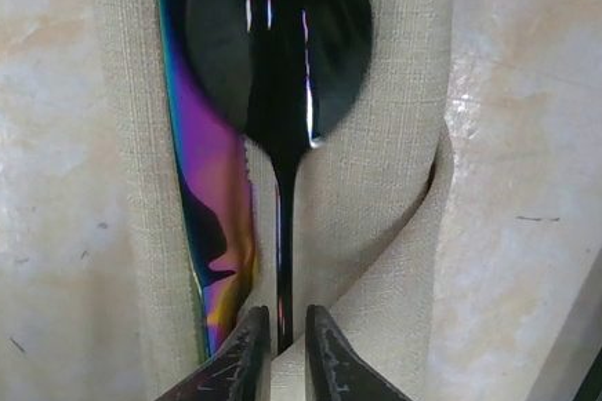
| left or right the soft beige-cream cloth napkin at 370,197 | right |
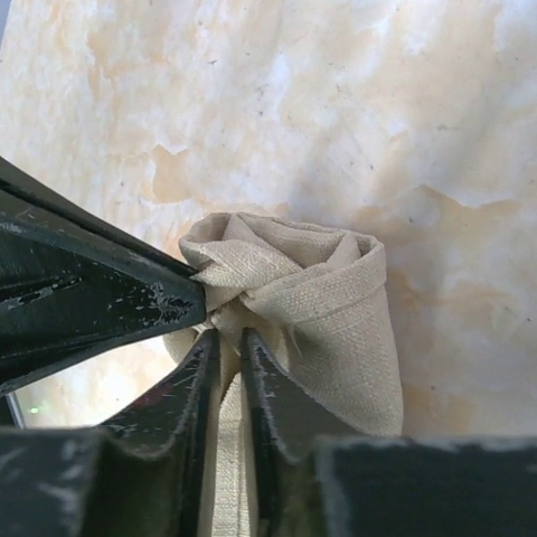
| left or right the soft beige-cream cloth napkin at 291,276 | right |
